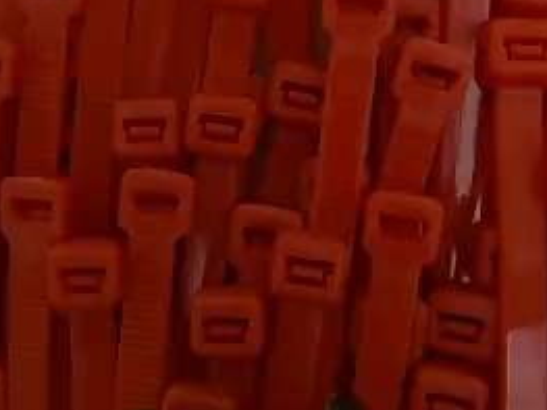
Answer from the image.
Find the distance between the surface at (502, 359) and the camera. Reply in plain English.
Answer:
10.2 cm or so.
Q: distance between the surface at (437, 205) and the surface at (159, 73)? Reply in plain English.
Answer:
Estimated: 4.1 cm.
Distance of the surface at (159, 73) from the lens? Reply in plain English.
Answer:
Estimated at 11.0 cm.
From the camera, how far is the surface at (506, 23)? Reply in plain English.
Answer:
It's about 10.3 cm away.
